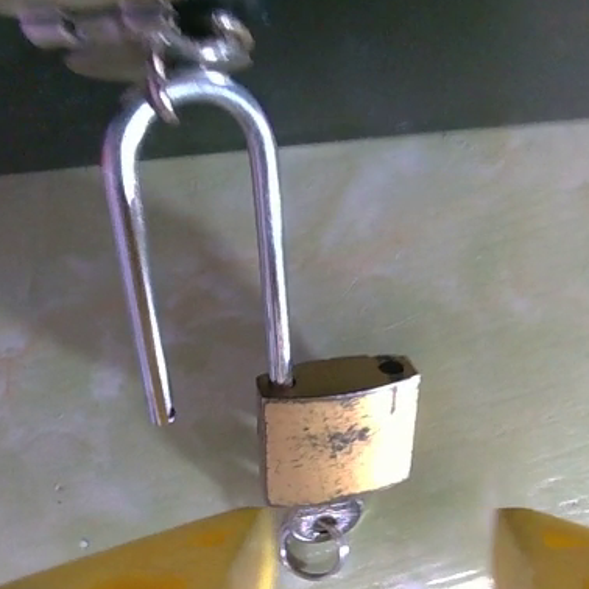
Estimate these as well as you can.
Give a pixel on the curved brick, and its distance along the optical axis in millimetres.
curved brick not found

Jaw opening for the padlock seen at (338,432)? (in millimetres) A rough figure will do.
approximately 30 mm

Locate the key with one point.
(318,521)

